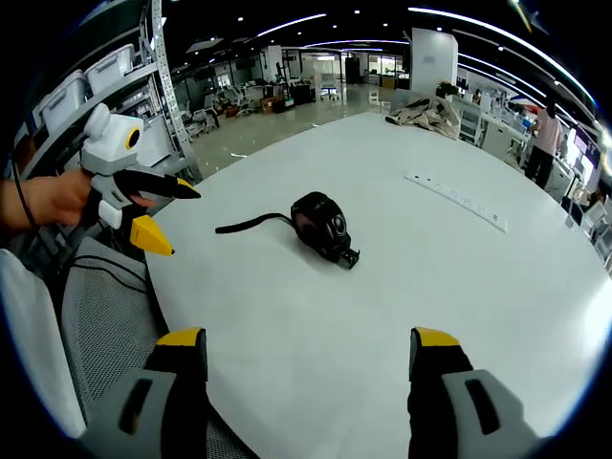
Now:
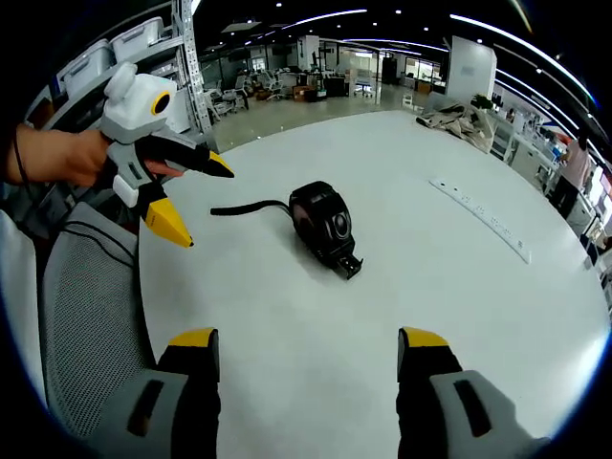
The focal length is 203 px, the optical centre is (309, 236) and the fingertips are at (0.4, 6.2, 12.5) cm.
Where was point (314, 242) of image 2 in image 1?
[317, 242]
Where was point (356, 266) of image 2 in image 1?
[355, 257]
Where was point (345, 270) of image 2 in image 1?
[346, 261]
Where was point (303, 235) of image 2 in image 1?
[305, 238]
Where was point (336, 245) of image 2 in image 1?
[336, 242]
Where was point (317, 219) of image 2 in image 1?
[320, 223]
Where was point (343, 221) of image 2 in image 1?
[340, 221]
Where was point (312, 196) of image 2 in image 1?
[312, 205]
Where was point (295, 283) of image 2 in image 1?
[302, 280]
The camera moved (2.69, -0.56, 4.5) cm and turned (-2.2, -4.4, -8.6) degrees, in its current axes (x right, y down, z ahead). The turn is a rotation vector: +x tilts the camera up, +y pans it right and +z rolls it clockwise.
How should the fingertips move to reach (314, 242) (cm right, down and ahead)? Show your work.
Match in image 1: (317, 242)
Lens distortion: small
With the camera's turn undone = (317, 242) rotated by (2.2, 4.4, 8.6) degrees = (332, 237)
Disparity in x = 332 − 314 = 18 px
Pixels from centre = 332 − 309 = 23 px
Depth = (focal length × move right − pixels from centre × move ahead) ÷ disparity = (203 × 2.69 − 23 × 4.5) ÷ 18 = (546.07 − 103.5) ÷ 18 = 442.57 ÷ 18 = 24.6 cm
Right of the camera = (x − centre x) × depth ÷ focal length = (314 − 309) × 24.6 ÷ 203 = 0.6 cm
Down from the camera = (y − centre y) × depth ÷ focal length = (242 − 236) × 24.6 ÷ 203 = 0.7 cm
Offset = (right, down, depth) − fingertips = (0.6, 0.7, 24.6) − (0.4, 6.2, 12.5) = (0.2, -5.5, 12.1) cm
Between the fingers? no
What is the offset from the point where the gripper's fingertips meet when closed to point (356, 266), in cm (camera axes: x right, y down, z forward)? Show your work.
Match in image 1: (355, 257)
Lens distortion: small
With the camera's turn undone = (355, 257) rotated by (2.2, 4.4, 8.6) degrees = (368, 257)
Disparity in x = 368 − 356 = 12 px
Pixels from centre = 368 − 309 = 59 px
Depth = (focal length × move right − pixels from centre × move ahead) ÷ disparity = (203 × 2.69 − 59 × 4.5) ÷ 12 = (546.07 − 265.5) ÷ 12 = 280.57 ÷ 12 = 23.4 cm
Right of the camera ≈ 5.5 cm
Down from the camera ≈ 3.6 cm
Offset = (right, down, depth) − fingertips = (5.5, 3.6, 23.4) − (0.4, 6.2, 12.5) = (5.1, -2.6, 10.9) cm
Between the fingers? no
